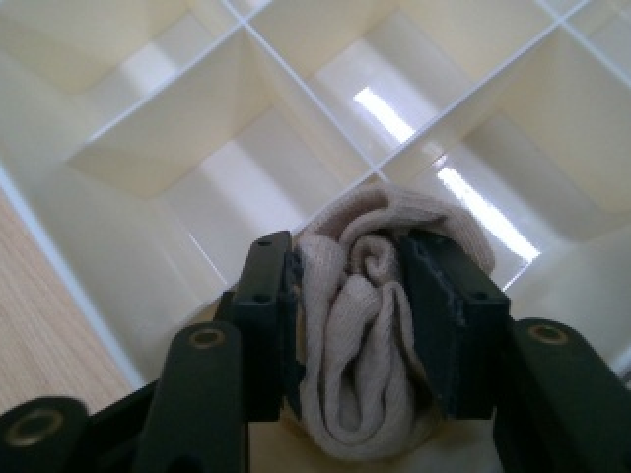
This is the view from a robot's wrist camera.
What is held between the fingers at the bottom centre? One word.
Sock

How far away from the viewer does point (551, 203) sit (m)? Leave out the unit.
0.151

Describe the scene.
Two black gripper fingers hold a rolled-up piece of beige knit fabric, which looks like a sock. Below it is a glossy white tray divided into empty compartments. A light wood-grain surface shows at the left.

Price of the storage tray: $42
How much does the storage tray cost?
It costs $42.

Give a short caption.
A black gripper holds a rolled beige sock over a white divided tray.

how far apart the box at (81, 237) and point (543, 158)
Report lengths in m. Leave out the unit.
0.149

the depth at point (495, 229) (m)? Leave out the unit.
0.151

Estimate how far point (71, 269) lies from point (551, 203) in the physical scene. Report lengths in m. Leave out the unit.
0.148

